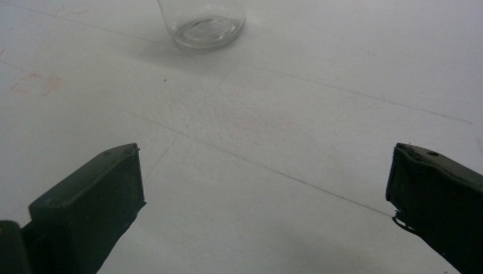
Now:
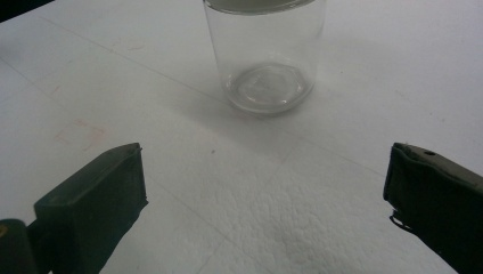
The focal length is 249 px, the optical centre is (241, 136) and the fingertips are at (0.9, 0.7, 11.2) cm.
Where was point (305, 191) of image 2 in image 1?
[242, 95]
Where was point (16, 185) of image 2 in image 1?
out of view
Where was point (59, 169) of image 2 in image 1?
[21, 112]
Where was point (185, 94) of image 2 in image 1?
[134, 43]
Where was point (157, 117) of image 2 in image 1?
[111, 62]
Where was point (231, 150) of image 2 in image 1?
[180, 77]
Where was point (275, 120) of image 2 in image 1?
[215, 53]
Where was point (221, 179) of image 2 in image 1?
[173, 97]
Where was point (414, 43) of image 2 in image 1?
out of view
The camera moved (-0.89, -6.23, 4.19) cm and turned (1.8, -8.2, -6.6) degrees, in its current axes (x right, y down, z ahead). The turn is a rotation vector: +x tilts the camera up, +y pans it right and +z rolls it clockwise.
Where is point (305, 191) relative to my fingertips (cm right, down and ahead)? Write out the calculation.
Match in image 1: (242, 95)
Lens distortion: small
Without the rotation = (242, 95) rotated by (-1.8, 8.2, 6.6) degrees = (282, 105)
Parallax in y = 105 - 191 = -86 px
Pixels from centre = 105 - 136 = -31 px
Depth = (focal length * move down - pixels from centre * move ahead) / parallax = (249 * (-6.23) - (-31) * 4.19) / (-86) = (-1551.27 - (-129.89)) / (-86) = -1421.38 / (-86) = 16.5 cm
Right of the camera = (x - centre x) * depth / focal length = (305 - 241) * 16.5 / 249 = 4.2 cm
Down from the camera = (y - centre y) * depth / focal length = (191 - 136) * 16.5 / 249 = 3.6 cm
Offset = (right, down, depth) - fingertips = (4.2, 3.6, 16.5) - (0.9, 0.7, 11.2) = (3.3, 2.9, 5.3) cm
Between the fingers? no
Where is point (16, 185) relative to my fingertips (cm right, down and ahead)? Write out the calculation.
Match in image 1: out of view, so can't triangulate
Estimated depth ~ 19.9 cm
Right of the camera ~ -18.2 cm
Down from the camera ~ 3.9 cm
Offset = (right, down, depth) - fingertips = (-18.2, 3.9, 19.9) - (0.9, 0.7, 11.2) = (-19.1, 3.2, 8.7) cm
Between the fingers? no
